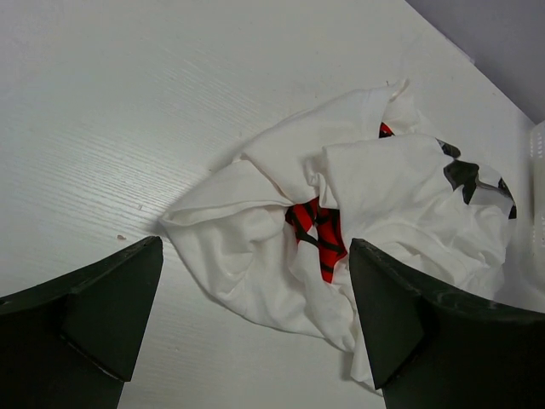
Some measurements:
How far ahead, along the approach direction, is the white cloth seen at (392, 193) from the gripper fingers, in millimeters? Roughly 153 mm.
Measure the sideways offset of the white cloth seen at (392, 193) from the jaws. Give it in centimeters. My estimate is 13.8 cm right.
